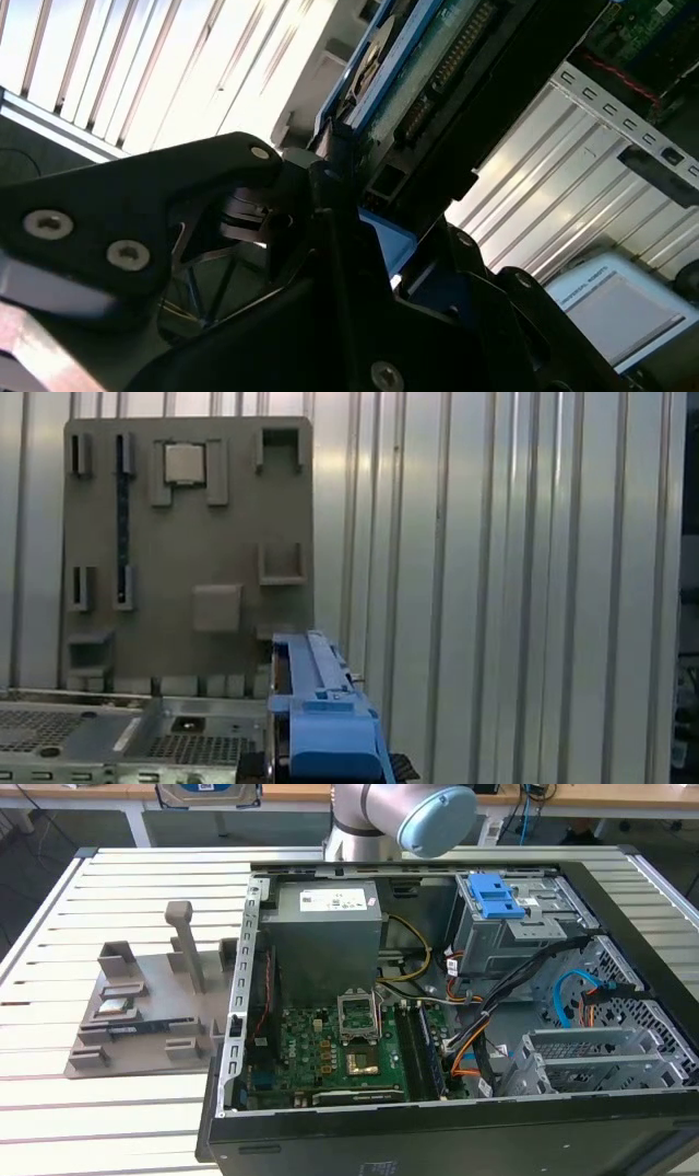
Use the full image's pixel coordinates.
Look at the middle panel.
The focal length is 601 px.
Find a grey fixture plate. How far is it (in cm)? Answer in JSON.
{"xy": [185, 544], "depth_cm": 50.3}
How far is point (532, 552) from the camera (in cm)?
52.5
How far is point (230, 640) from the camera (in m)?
0.505
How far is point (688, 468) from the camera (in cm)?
138.4
